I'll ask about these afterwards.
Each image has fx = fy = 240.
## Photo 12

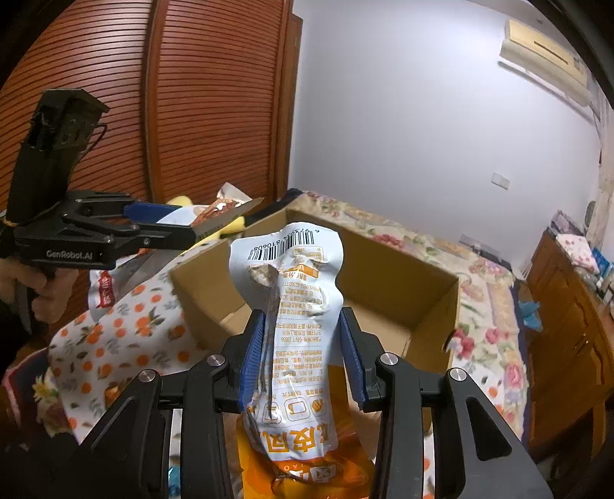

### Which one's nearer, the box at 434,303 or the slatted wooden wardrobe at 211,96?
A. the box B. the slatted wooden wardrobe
A. the box

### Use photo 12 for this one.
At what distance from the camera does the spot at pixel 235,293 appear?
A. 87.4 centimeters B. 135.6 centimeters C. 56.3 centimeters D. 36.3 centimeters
D. 36.3 centimeters

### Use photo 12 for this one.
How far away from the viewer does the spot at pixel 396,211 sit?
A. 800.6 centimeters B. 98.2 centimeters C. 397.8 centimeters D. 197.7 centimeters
D. 197.7 centimeters

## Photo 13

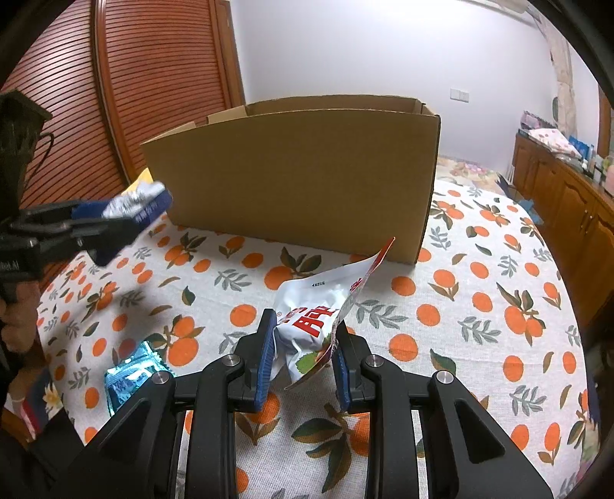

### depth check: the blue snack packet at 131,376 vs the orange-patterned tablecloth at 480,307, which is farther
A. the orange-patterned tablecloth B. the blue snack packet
A. the orange-patterned tablecloth

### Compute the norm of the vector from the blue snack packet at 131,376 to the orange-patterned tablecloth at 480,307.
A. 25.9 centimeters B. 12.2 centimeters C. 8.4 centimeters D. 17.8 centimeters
A. 25.9 centimeters

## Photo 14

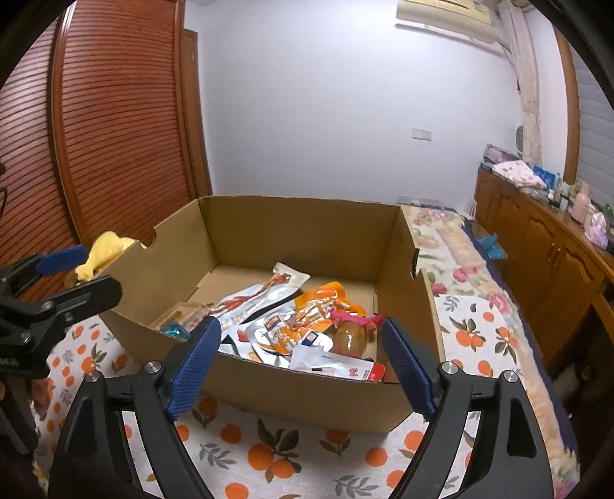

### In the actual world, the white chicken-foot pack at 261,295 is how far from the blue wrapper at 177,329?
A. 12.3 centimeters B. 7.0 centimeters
A. 12.3 centimeters

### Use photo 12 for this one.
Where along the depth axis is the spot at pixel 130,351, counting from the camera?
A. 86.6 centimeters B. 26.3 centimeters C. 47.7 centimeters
B. 26.3 centimeters

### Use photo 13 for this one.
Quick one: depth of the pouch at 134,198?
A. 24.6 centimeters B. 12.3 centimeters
B. 12.3 centimeters

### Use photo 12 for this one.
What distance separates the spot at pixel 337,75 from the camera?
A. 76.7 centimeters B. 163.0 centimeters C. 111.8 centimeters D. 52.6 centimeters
B. 163.0 centimeters

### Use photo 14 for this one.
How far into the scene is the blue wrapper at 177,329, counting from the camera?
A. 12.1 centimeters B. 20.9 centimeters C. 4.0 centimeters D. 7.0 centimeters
B. 20.9 centimeters

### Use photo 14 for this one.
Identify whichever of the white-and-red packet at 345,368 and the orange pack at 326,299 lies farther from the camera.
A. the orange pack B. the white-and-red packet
A. the orange pack

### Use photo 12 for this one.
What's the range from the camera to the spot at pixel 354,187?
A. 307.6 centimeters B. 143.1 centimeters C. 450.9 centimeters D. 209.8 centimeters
D. 209.8 centimeters

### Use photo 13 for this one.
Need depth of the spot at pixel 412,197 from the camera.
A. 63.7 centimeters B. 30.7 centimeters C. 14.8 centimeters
C. 14.8 centimeters

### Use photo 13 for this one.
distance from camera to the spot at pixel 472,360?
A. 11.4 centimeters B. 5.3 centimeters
A. 11.4 centimeters

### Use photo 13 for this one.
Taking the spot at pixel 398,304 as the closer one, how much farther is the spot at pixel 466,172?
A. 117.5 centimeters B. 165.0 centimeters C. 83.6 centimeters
C. 83.6 centimeters

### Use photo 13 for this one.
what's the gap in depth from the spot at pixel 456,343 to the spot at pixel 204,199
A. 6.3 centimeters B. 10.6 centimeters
B. 10.6 centimeters

